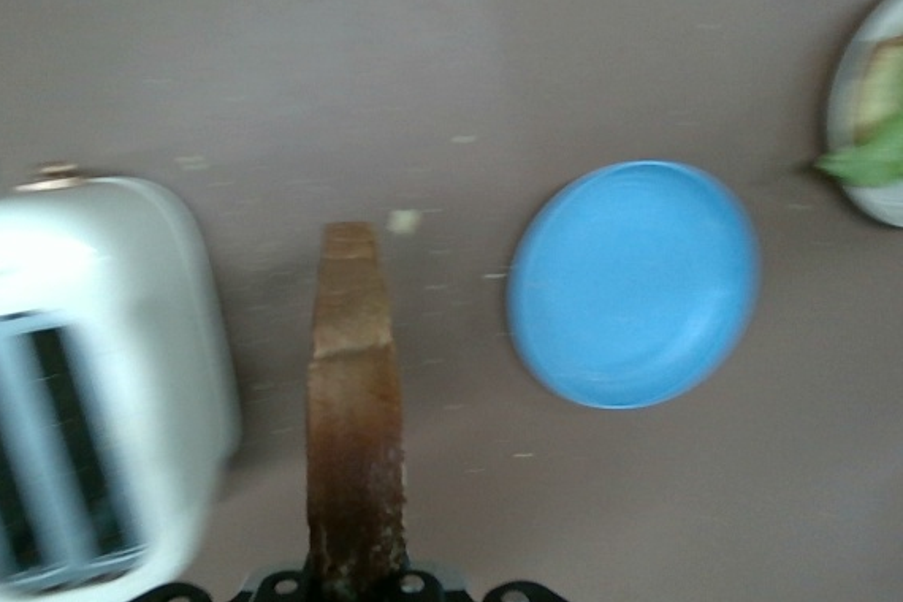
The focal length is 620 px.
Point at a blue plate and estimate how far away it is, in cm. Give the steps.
Location: (634, 281)
Edges: (633, 162), (633, 406)
Size in the image = 406 - 162 = 244 px
Real size ≈ 19.9 cm
Depth = focal length × real size / size in the image = 620 × 19.9 / 244 = 50.6 cm
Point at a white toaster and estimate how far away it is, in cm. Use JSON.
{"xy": [64, 400], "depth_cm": 31.4}
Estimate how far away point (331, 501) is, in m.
0.115
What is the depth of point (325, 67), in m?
0.428
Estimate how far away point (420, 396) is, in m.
0.501
